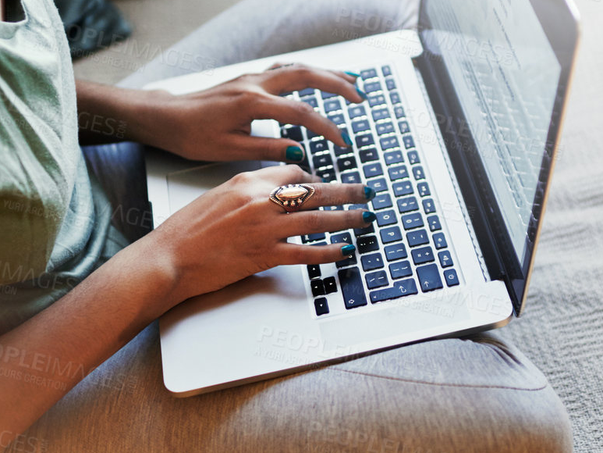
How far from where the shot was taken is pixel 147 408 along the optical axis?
0.74m

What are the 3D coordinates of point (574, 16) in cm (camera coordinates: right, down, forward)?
(19, -14, 53)

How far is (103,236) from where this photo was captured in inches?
35.1

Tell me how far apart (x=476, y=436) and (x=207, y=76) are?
579 millimetres

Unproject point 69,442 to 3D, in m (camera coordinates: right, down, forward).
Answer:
(-0.20, 0.19, 0.75)

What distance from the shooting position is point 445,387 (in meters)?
0.69

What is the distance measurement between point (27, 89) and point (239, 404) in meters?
0.32

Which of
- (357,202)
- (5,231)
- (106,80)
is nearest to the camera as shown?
(5,231)

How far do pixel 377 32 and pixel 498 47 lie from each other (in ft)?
1.10

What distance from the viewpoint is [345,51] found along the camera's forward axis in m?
1.03

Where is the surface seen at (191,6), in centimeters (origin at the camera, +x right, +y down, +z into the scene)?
(-18, -36, 134)

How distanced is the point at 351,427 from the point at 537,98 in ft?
1.05

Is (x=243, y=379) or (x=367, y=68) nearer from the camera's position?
(x=243, y=379)

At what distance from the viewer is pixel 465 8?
0.84 metres

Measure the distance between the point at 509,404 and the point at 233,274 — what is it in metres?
0.28

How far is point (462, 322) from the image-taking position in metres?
0.74

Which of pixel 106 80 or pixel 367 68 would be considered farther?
pixel 106 80

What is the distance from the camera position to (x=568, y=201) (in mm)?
1000

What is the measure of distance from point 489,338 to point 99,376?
372 mm

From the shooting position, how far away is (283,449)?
69cm

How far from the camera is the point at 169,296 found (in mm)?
771

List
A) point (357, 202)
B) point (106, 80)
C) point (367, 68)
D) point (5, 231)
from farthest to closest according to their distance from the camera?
point (106, 80) → point (367, 68) → point (357, 202) → point (5, 231)

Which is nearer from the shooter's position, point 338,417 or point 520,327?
point 338,417
